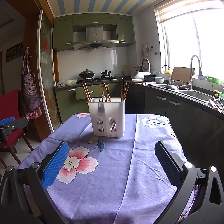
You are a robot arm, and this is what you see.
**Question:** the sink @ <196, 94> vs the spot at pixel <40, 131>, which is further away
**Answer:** The spot at pixel <40, 131>

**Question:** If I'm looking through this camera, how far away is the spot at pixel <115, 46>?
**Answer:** 7.5 ft

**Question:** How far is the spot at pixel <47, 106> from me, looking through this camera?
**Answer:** 4.5 ft

